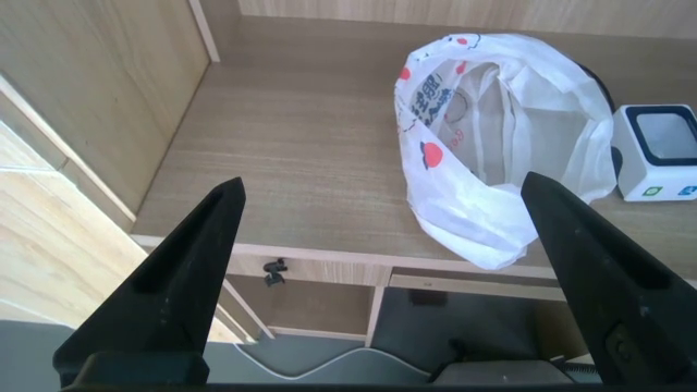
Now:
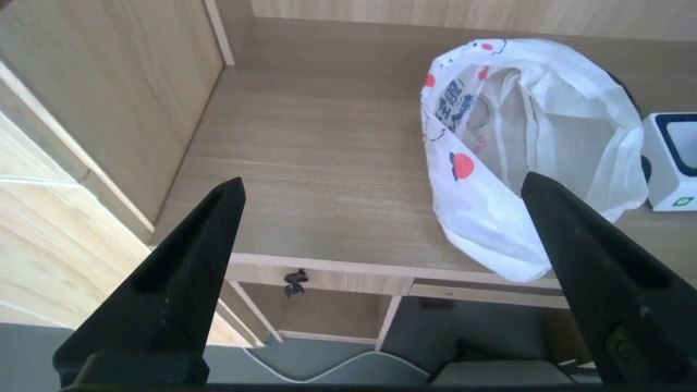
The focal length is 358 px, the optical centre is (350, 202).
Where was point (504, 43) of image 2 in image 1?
[478, 37]
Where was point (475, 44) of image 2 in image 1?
[450, 38]
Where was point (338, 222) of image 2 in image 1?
[315, 212]
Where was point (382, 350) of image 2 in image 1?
[373, 346]
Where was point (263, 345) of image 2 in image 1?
[254, 341]
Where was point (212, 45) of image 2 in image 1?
[197, 41]
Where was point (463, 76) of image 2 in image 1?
[441, 71]
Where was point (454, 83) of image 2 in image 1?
[432, 77]
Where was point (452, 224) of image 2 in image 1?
[424, 213]
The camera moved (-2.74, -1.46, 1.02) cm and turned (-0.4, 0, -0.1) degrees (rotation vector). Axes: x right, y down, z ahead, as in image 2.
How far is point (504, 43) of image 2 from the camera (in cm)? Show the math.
Match in image 1: (478, 37)
Lens distortion: small
Corrected for the turn = (478, 37) rotated by (0.4, 0, 0.1) degrees = (479, 34)
Parallax in x = 479 - 504 = -25 px
Pixels from centre = 479 - 350 = 129 px
Depth = (focal length · move right - pixels from centre · move ahead) / parallax = (358 · (-2.74) - 129 · 1.02) / (-25) = (-980.92 - 131.58) / (-25) = -1112.5 / (-25) = 44.5 cm
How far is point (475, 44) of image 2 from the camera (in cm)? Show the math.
Match in image 1: (450, 38)
Lens distortion: small
Corrected for the turn = (450, 38) rotated by (0.4, 0, 0.1) degrees = (451, 35)
Parallax in x = 451 - 475 = -24 px
Pixels from centre = 451 - 350 = 101 px
Depth = (focal length · move right - pixels from centre · move ahead) / parallax = (358 · (-2.74) - 101 · 1.02) / (-24) = (-980.92 - 103.02) / (-24) = -1083.94 / (-24) = 45.2 cm
